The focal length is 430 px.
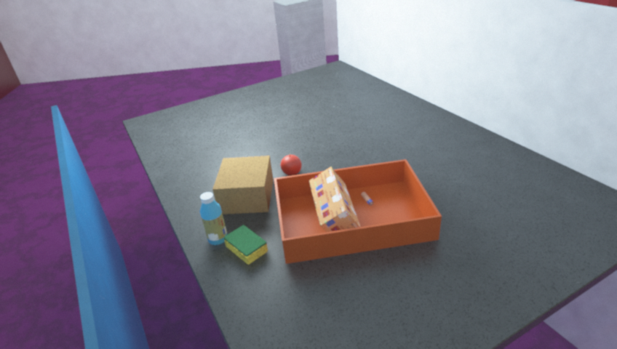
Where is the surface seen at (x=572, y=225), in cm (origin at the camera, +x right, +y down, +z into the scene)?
(65.2, 12.5, 106.3)

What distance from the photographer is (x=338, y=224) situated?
40.89 inches

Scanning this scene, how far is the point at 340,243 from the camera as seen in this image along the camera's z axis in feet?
3.342

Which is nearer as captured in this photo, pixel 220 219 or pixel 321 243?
pixel 321 243

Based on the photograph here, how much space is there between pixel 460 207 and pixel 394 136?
42.2 cm

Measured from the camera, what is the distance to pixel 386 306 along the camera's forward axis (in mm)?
906

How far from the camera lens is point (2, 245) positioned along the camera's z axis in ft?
7.079

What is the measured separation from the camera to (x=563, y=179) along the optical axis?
47.86 inches

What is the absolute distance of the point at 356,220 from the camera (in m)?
1.054

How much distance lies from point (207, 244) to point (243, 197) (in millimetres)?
158

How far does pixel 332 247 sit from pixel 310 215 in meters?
0.167

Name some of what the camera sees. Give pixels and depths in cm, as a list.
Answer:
- bottle [212, 219]: 106.2 cm
- sponge [246, 244]: 105.1 cm
- box [332, 202]: 106.6 cm

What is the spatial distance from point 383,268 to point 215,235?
42.3 cm

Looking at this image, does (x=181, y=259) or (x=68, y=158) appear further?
(x=181, y=259)

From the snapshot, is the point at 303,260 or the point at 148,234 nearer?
the point at 303,260

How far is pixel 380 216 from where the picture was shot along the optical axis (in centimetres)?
114.4

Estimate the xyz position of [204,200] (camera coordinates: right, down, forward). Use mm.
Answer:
(-252, 62, 1040)

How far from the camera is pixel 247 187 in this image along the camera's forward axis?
45.51 inches
